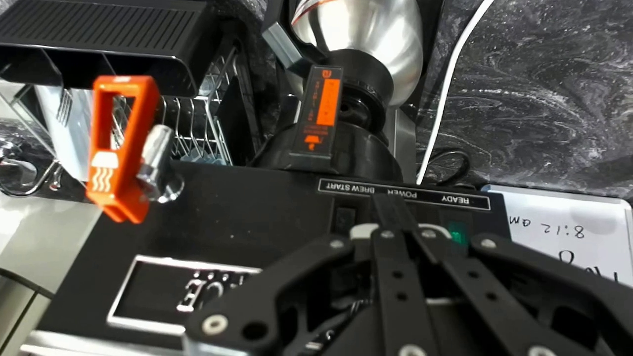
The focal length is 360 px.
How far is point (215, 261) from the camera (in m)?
0.176
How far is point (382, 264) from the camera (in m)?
0.102
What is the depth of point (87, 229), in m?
0.727
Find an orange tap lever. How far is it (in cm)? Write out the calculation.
Position in the image: (115, 191)
Endpoints: (117, 221), (127, 76)
Size in pixels = √((127 - 117)² + (221 - 76)²) = 145 px
True size ≈ 6.6 cm
Depth = focal length × true size / size in pixels = 360 × 6.6 / 145 = 16.4 cm
